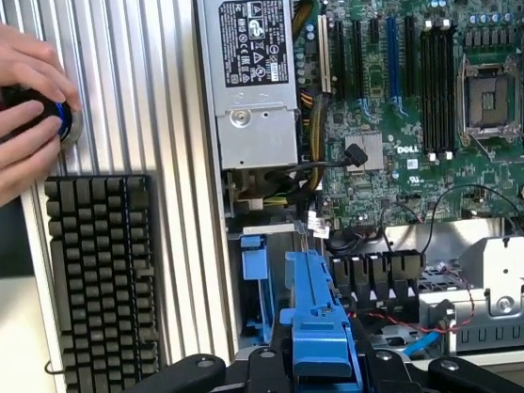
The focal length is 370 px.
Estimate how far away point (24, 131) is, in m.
0.41
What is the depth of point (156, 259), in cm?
48.1
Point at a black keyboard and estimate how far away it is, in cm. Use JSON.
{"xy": [99, 226], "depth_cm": 44.6}
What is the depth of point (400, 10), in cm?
43.1
